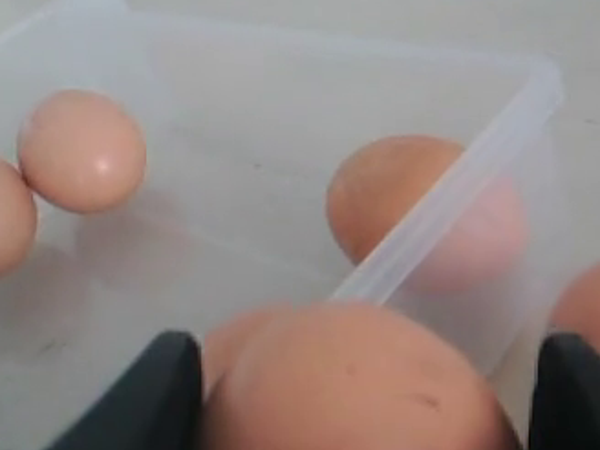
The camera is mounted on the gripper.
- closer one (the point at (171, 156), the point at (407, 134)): the point at (407, 134)
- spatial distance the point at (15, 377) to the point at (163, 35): 13.3 centimetres
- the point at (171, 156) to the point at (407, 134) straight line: 14.2 centimetres
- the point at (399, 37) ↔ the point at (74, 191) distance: 16.3 centimetres
